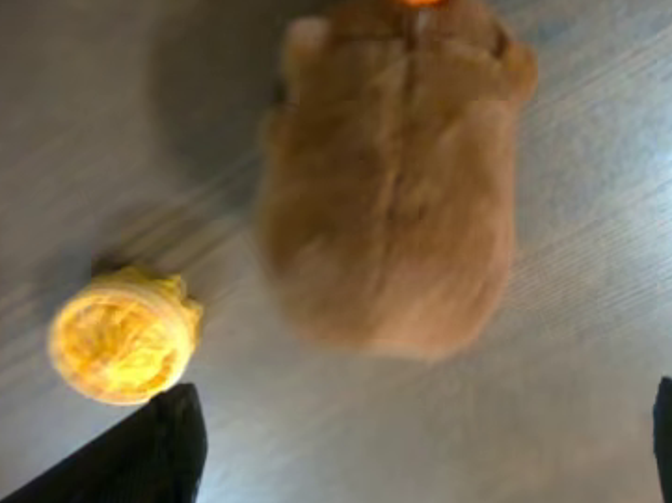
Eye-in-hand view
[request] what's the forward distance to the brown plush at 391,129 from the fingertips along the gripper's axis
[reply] 0.072 metres or so.
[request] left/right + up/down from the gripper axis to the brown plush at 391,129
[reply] Go 0.006 metres to the left and 0.023 metres up.
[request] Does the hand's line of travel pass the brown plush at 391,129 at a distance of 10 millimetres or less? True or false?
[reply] false
